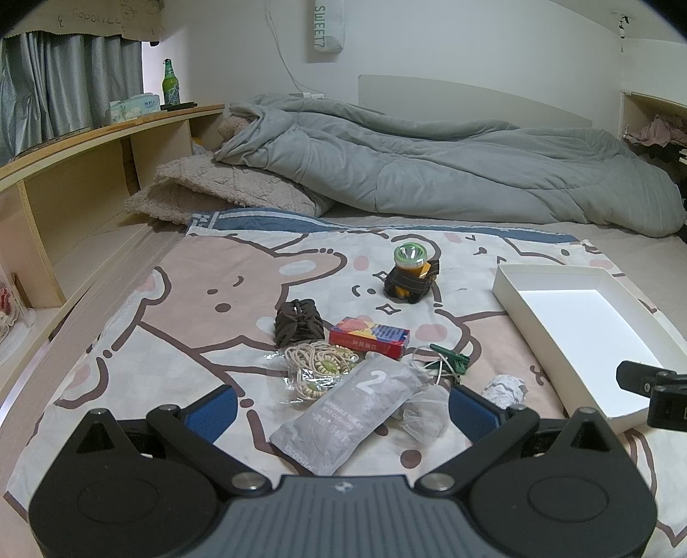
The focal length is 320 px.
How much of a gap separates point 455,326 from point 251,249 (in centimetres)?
40.9

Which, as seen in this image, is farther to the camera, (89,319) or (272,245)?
(272,245)

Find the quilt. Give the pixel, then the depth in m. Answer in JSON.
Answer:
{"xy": [430, 172], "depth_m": 0.791}

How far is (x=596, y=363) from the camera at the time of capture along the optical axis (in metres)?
0.349

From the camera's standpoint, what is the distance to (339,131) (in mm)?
826

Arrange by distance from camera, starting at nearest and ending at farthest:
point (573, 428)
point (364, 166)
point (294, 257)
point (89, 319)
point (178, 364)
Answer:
point (573, 428), point (178, 364), point (89, 319), point (294, 257), point (364, 166)

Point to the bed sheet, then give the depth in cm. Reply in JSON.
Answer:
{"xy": [171, 309], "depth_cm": 43.3}

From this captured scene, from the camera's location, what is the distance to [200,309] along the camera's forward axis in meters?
0.447

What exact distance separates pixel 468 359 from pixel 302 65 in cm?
126.8

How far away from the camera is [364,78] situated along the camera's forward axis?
103.2 centimetres

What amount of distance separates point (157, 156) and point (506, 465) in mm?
1221

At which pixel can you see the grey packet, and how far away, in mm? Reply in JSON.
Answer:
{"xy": [359, 410], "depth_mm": 277}

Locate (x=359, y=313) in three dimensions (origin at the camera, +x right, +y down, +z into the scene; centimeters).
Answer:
(2.4, 0.1, 46.5)

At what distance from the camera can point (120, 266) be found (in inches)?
21.87

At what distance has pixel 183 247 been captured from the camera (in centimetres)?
56.6

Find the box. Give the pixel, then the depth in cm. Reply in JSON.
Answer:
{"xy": [576, 326], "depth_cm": 41.6}

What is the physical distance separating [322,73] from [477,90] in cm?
64.8

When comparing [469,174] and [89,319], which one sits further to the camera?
[469,174]

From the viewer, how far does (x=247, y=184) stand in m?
0.676

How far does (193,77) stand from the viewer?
3.229 feet

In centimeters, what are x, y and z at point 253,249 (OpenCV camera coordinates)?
(-17.9, -12.8, 61.3)
